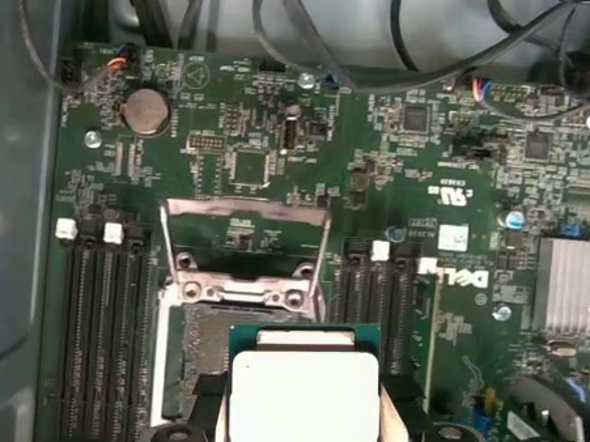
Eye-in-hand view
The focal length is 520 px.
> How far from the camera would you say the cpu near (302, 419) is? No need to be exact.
roughly 0.15 meters
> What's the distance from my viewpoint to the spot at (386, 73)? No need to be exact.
roughly 0.24 meters
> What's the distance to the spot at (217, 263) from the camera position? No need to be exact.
roughly 0.24 meters
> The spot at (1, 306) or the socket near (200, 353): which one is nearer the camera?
the spot at (1, 306)
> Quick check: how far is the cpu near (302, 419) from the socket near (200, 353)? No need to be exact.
roughly 0.10 meters
